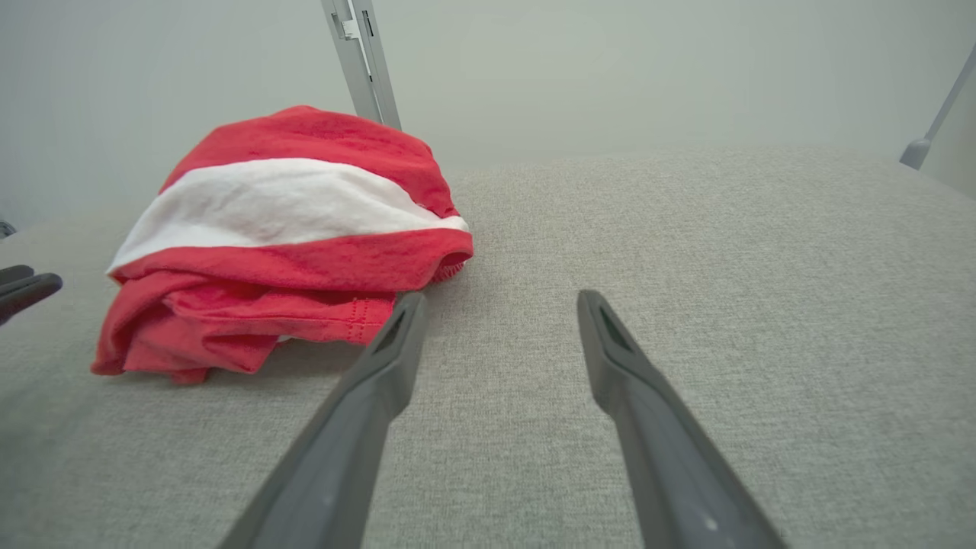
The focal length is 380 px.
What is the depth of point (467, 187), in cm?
34.9
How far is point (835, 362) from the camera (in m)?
0.17
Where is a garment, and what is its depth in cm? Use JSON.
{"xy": [281, 229], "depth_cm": 16.4}
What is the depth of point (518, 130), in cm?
66.3
